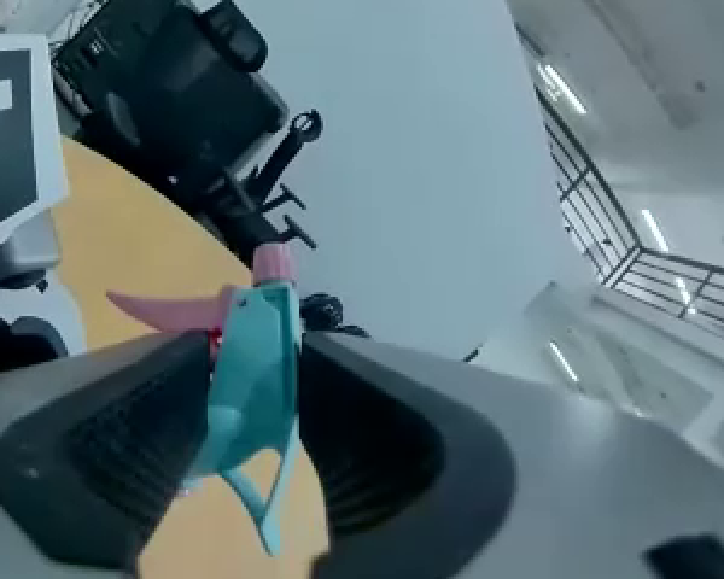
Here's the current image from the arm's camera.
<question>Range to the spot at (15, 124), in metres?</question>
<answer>about 0.06 metres</answer>
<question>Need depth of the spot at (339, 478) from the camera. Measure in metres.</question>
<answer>about 0.11 metres</answer>
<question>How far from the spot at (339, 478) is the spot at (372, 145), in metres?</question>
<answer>about 2.51 metres</answer>
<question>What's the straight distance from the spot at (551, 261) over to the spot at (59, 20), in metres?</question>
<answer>about 4.22 metres</answer>
